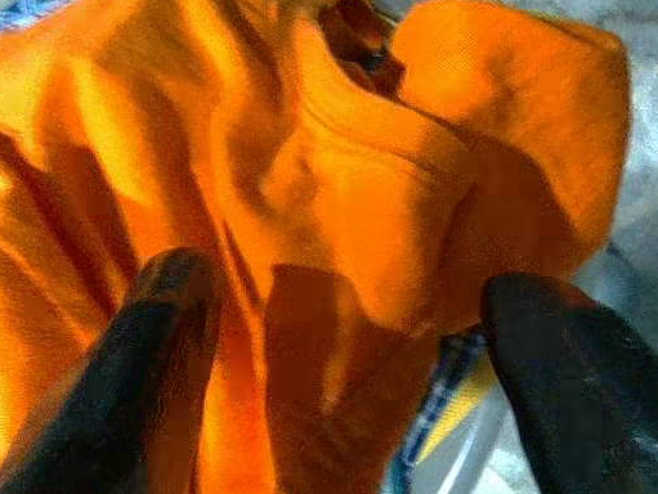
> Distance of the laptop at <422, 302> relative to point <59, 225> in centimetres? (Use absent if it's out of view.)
absent
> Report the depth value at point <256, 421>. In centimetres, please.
approximately 10.8cm
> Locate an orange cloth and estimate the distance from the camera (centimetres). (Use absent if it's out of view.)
<326, 152>, 11.8cm
